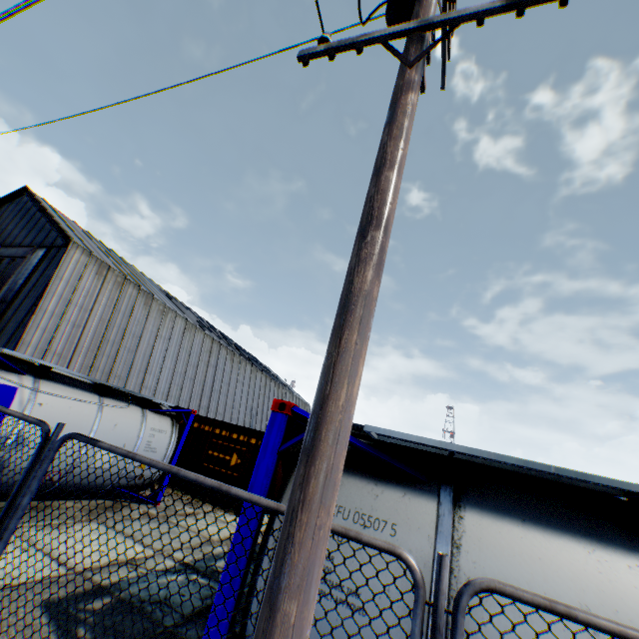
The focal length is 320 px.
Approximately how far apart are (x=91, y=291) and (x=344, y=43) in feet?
80.7

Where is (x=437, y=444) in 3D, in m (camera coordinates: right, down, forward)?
(1.11, 1.18, 3.01)

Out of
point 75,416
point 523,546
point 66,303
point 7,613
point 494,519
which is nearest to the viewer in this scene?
point 523,546

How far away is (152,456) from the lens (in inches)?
387

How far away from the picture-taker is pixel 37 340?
18375mm

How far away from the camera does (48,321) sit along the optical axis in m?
19.0

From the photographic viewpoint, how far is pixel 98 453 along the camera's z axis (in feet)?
27.1

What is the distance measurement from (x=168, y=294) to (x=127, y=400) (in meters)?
33.5

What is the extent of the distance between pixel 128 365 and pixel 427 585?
2629 centimetres

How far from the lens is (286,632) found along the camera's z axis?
3.89ft

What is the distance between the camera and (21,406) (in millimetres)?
6707

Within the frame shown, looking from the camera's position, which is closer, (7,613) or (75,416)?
(7,613)

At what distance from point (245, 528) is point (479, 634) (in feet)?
6.61

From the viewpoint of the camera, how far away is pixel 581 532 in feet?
8.41

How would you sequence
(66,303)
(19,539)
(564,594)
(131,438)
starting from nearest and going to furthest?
(564,594) → (19,539) → (131,438) → (66,303)

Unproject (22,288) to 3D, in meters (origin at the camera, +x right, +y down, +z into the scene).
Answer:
(-19.04, -2.02, 20.48)

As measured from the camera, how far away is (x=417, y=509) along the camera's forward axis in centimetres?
287

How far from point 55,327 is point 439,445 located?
77.8 ft

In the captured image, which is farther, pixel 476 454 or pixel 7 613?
pixel 7 613

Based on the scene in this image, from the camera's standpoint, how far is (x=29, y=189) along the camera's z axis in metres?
27.2

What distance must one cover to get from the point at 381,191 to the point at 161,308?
2929 cm

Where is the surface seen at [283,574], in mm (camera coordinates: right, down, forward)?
(-144, 1009, 1264)

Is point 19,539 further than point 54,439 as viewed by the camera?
Yes
